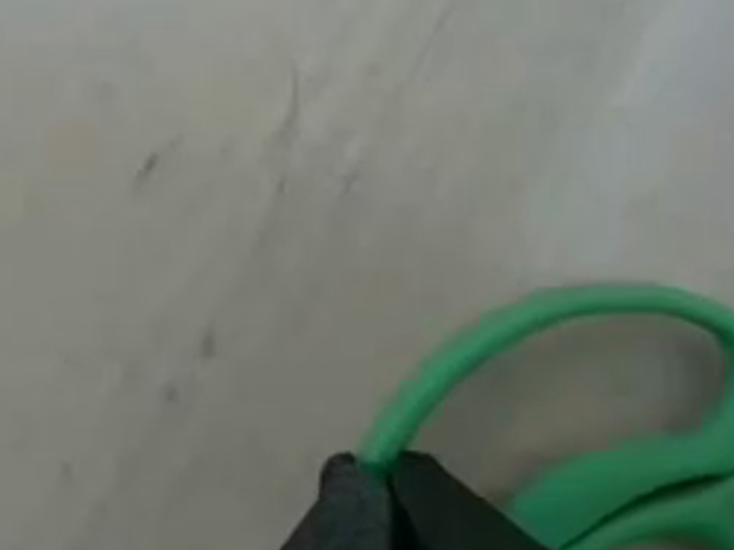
Estimate depth: the spot at pixel <659, 408>. Give it in centimeters. Roughly is fine. Answer: 12 centimetres.
What's the distance from my viewpoint to the spot at pixel <1, 51> (centimeters)? Roughly is fine. Answer: 10 centimetres.
Measure the straight-line distance from the spot at pixel <71, 504> to the spot at pixel <548, 21>. Give it in centimeters. Roughly is fine. Answer: 8 centimetres.
Between the spot at pixel <659, 408> and the spot at pixel <434, 39>, what's the distance (centimeters)? Roughly is fine. Answer: 5 centimetres.
Find the distance between the spot at pixel <434, 39> and the camera. Give it in centimeters. Roughly is fine. Answer: 11 centimetres.
